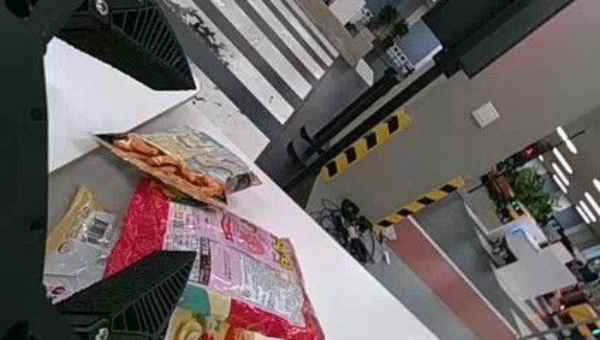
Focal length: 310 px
- distance from camera to the spot at (503, 149): 2.00 m
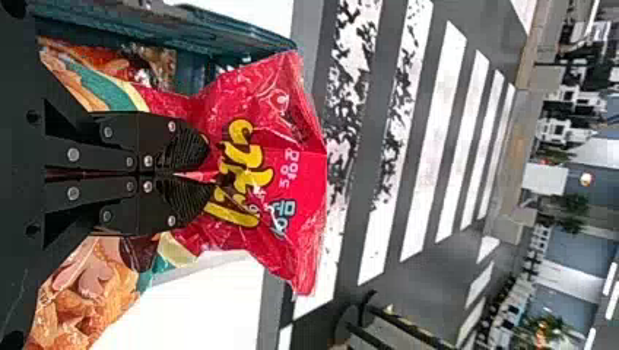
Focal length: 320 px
- distance from camera to the spot at (446, 215): 3.79 m
